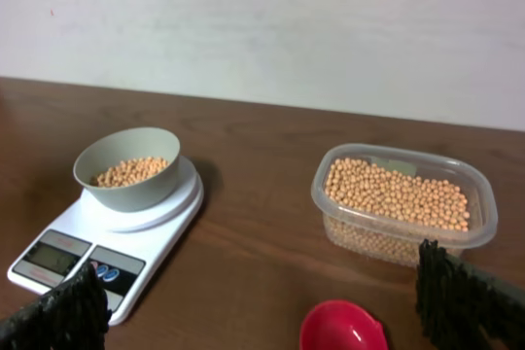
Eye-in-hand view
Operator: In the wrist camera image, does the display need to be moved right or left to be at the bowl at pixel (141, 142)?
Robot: right
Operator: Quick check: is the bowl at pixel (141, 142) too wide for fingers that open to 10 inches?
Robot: no
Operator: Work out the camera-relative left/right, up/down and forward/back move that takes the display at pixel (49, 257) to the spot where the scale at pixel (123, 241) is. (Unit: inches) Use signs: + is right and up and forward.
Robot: 3.2, 0.6, 0.1
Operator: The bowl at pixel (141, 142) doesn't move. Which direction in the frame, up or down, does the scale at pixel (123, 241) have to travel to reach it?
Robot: up
